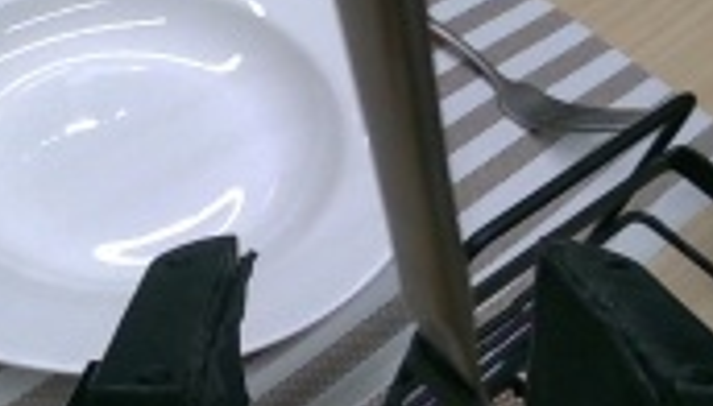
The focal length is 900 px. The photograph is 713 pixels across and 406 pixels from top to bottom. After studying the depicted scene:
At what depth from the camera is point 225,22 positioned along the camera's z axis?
0.359 meters

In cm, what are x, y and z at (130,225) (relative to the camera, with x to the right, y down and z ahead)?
(-7.7, 0.8, 30.4)

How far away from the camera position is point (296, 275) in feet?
0.901

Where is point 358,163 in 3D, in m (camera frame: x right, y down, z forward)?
(0.000, -0.013, 0.311)

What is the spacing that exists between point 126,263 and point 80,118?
2.71 inches

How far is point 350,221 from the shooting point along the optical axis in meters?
0.292

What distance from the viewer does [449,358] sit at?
140mm

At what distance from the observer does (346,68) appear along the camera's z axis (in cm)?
34.0

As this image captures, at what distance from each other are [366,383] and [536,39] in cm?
20.2

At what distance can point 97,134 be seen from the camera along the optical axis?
0.327 m

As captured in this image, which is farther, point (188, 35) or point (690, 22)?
point (690, 22)

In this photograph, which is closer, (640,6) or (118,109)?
(118,109)

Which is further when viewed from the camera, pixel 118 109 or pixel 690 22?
pixel 690 22

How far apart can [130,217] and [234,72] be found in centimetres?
8.1

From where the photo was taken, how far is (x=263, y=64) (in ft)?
1.161

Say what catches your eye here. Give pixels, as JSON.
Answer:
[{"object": "steel utensil", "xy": [379, 39]}]

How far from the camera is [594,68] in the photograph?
1.354 feet

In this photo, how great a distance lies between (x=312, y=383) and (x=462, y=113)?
144mm
